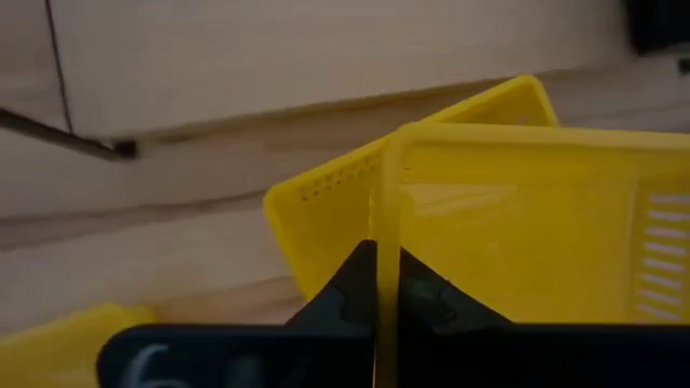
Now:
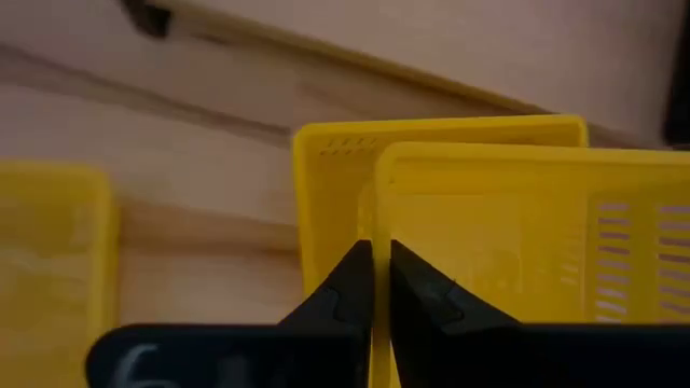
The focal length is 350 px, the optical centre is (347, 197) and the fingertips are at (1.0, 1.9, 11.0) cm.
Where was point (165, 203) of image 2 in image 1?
[189, 293]
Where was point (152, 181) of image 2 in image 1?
[171, 280]
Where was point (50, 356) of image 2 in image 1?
out of view
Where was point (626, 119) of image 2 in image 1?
[586, 51]
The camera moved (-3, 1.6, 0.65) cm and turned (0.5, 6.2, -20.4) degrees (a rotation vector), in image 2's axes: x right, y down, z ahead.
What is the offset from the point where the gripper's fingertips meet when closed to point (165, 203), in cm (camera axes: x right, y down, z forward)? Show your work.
Match in image 1: (189, 293)
Lens distortion: small
Without the rotation = (189, 293) rotated by (-0.5, -6.2, 20.4) degrees = (115, 230)
Parallax in x = 115 − 165 = -50 px
Pixels from centre = 115 − 347 = -232 px
Depth = (focal length × move right − pixels from centre × move ahead) ÷ parallax = (350 × (-3) − (-232) × 0.65) ÷ (-50) = (-1050 − (-150.8)) ÷ (-50) = -899.2 ÷ (-50) = 18.0 cm
Right of the camera = (x − centre x) × depth ÷ focal length = (165 − 347) × 18.0 ÷ 350 = -9.4 cm
Down from the camera = (y − centre y) × depth ÷ focal length = (203 − 197) × 18.0 ÷ 350 = 0.3 cm
From the fingertips = (right, down, depth) − fingertips = (-9.4, 0.3, 18.0) − (1.0, 1.9, 11.0) = (-10.4, -1.6, 7.0) cm
Between the fingers? no
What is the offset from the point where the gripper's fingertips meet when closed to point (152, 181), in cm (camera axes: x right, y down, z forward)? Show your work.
Match in image 1: (171, 280)
Lens distortion: small
Without the rotation = (171, 280) rotated by (-0.5, -6.2, 20.4) degrees = (101, 211)
Parallax in x = 101 − 152 = -51 px
Pixels from centre = 101 − 347 = -246 px
Depth = (focal length × move right − pixels from centre × move ahead) ÷ parallax = (350 × (-3) − (-246) × 0.65) ÷ (-51) = (-1050 − (-159.9)) ÷ (-51) = -890.1 ÷ (-51) = 17.5 cm
Right of the camera = (x − centre x) × depth ÷ focal length = (152 − 347) × 17.5 ÷ 350 = -9.8 cm
Down from the camera = (y − centre y) × depth ÷ focal length = (181 − 197) × 17.5 ÷ 350 = -0.8 cm
From the fingertips = (right, down, depth) − fingertips = (-9.8, -0.8, 17.5) − (1.0, 1.9, 11.0) = (-10.8, -2.7, 6.5) cm
Between the fingers? no
